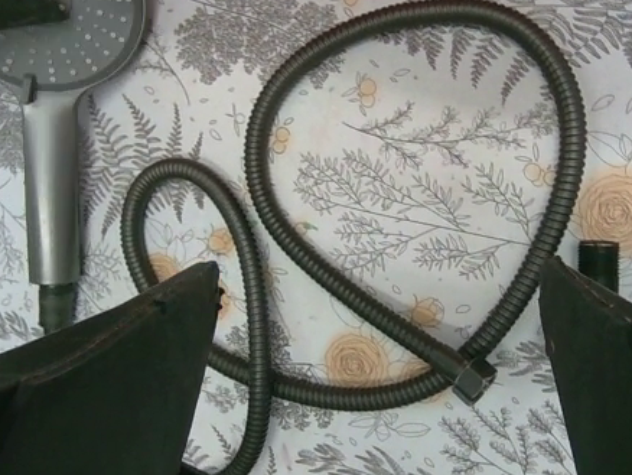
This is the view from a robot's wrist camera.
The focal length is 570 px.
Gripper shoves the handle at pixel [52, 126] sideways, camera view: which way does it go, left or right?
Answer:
left
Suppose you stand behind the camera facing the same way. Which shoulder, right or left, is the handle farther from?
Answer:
right
